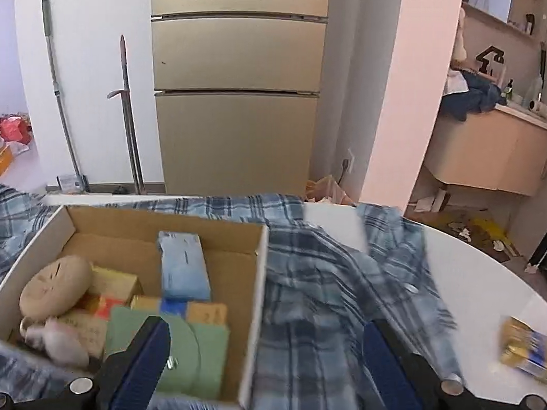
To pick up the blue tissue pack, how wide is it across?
42 mm
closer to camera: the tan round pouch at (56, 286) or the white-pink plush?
the white-pink plush
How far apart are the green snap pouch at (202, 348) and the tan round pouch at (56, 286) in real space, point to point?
141 mm
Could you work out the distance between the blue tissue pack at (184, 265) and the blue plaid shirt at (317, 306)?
127 mm
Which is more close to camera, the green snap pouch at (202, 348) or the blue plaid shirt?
the green snap pouch
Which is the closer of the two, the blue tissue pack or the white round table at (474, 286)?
the blue tissue pack
